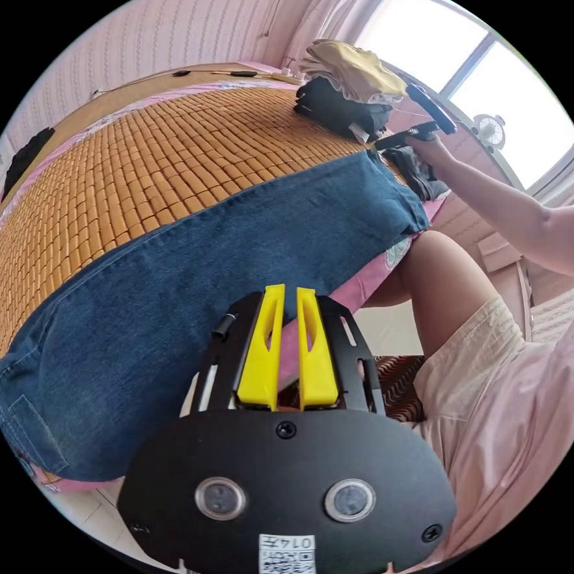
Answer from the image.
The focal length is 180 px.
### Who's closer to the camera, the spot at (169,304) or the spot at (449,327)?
the spot at (169,304)

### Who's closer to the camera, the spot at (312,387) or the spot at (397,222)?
the spot at (312,387)

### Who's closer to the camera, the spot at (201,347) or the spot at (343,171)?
the spot at (201,347)

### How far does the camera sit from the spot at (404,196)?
Close to 39.5 cm.

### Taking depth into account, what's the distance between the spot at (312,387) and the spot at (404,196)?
About 53.4 cm apart.

